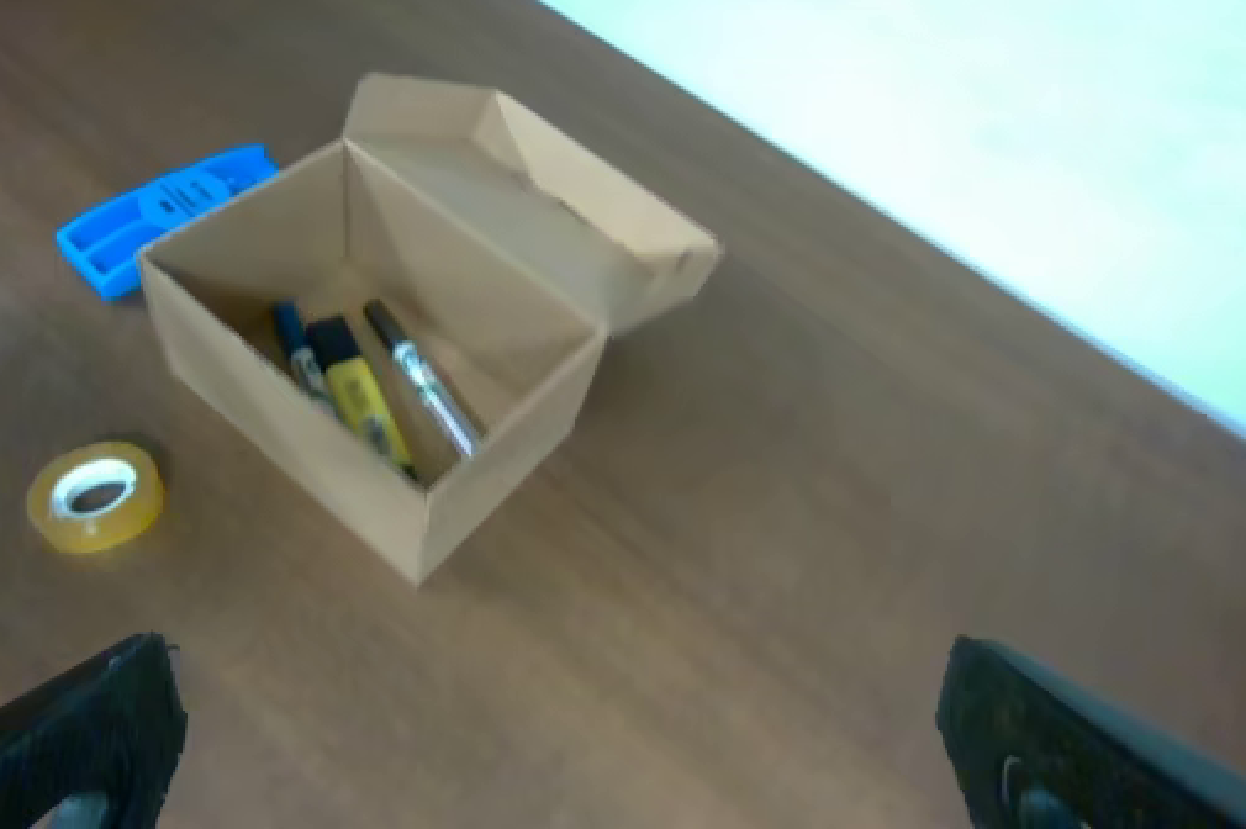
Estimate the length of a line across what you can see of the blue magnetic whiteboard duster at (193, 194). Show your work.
True size ≈ 14.7 cm
Edges: (80, 270), (263, 148)
Apparent size = √((263 - 80)² + (270 - 148)²) = 220 px
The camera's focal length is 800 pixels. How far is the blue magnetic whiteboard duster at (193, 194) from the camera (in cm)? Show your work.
Depth = focal length × true size / apparent size = 800 × 14.7 / 220 = 53.5 cm
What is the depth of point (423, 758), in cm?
37.2
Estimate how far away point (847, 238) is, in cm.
65.2
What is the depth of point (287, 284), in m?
0.491
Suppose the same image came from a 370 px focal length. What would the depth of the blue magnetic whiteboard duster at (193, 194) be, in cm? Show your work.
Depth = focal length × true size / apparent size = 370 × 14.7 / 220 = 24.7 cm
